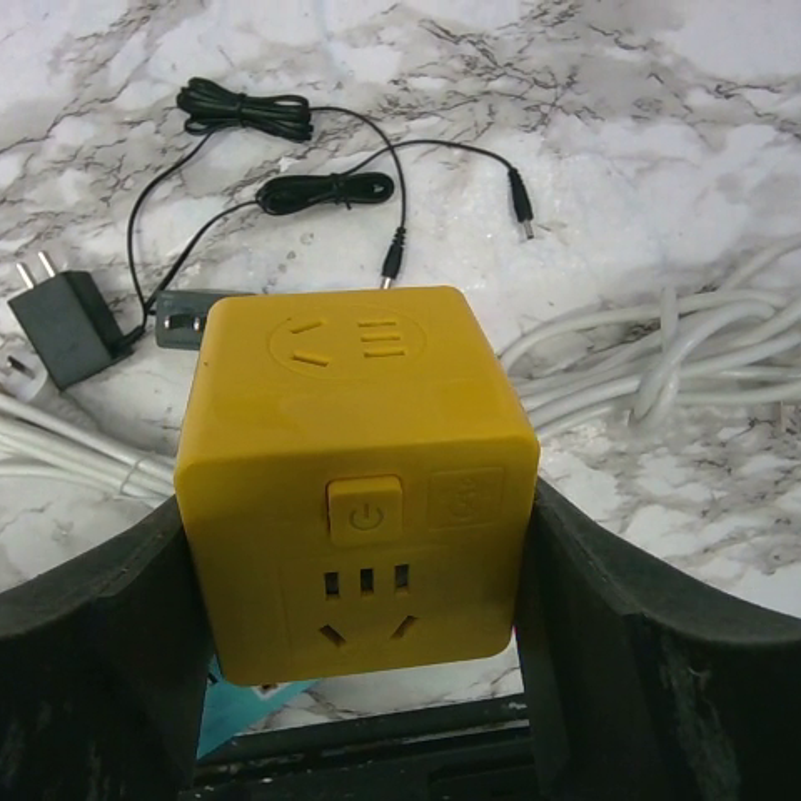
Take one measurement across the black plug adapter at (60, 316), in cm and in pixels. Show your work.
True span ≈ 4.0 cm
Edges: (26, 336), (100, 294)
Span in pixels = √((100 - 26)² + (336 - 294)²) = 85 px
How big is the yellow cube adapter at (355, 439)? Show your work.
True span ≈ 7.7 cm
Edges: (348, 293), (367, 670)
Span in pixels = √((367 - 348)² + (670 - 293)²) = 377 px
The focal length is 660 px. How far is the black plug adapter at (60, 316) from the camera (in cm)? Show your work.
Distance from the camera = focal length · true span / span in pixels = 660 · 4.0 / 85 = 31.1 cm
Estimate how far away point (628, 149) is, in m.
0.322
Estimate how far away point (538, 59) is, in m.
0.314
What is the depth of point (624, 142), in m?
0.321
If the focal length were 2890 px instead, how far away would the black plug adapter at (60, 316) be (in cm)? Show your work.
Distance from the camera = focal length · true span / span in pixels = 2890 · 4.0 / 85 = 136.0 cm
